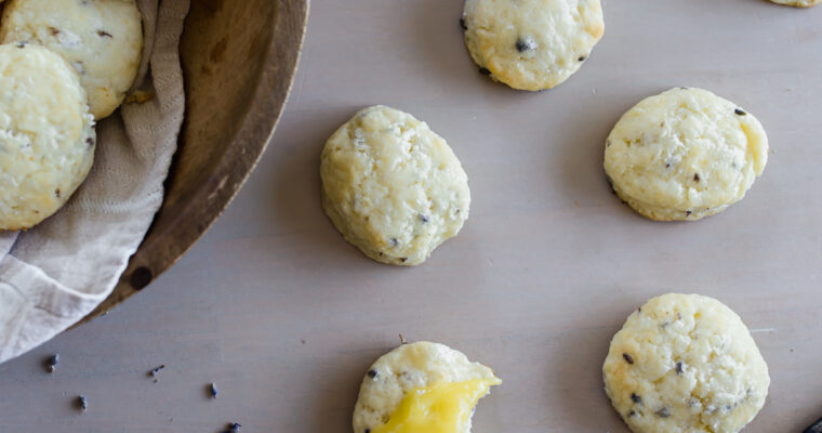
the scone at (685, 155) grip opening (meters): 0.055
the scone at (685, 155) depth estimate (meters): 0.379
